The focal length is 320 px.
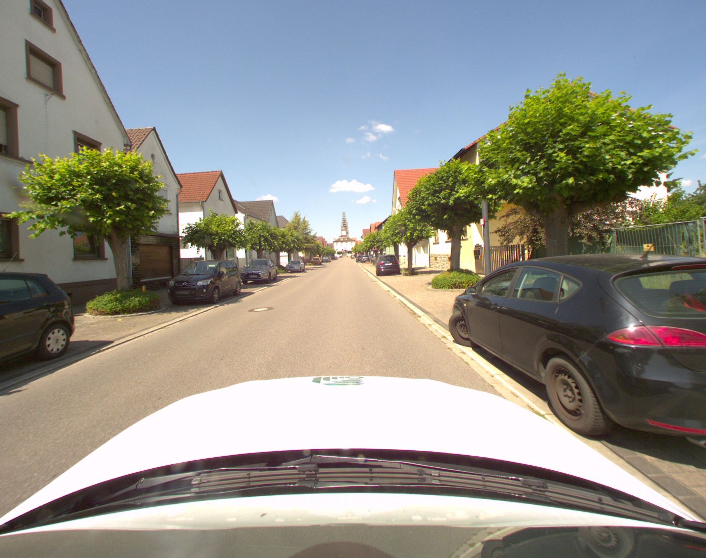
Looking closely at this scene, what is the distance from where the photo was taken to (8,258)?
30.2 ft

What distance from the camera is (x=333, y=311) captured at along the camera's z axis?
29.0 feet

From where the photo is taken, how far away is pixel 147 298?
31.4ft

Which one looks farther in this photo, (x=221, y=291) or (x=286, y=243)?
(x=286, y=243)

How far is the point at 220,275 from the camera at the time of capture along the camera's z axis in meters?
12.3

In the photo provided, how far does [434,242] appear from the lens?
2787 cm

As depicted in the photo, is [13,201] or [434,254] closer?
[13,201]

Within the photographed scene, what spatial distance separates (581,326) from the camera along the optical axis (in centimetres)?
271

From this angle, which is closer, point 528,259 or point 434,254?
point 528,259

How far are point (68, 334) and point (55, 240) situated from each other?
7.85m

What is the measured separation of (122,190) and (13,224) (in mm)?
4042

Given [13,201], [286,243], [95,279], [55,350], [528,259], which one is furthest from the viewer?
[286,243]

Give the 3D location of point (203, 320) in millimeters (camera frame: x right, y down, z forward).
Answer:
(-4065, 1102, 8368)

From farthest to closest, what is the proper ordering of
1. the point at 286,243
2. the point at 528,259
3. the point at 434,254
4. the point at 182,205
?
the point at 286,243, the point at 434,254, the point at 182,205, the point at 528,259

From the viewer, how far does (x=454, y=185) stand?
449 inches

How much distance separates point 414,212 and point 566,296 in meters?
10.8

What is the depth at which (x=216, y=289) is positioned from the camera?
11.8 metres

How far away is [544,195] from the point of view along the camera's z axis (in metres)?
5.70

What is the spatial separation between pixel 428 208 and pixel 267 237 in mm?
15478

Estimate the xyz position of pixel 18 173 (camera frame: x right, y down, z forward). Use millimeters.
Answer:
(-10790, -3320, 9282)

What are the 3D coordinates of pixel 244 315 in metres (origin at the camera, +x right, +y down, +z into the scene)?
(-3.03, 1.00, 8.65)

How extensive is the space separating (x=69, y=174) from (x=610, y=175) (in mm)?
12408

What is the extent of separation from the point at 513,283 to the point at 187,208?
2376 cm
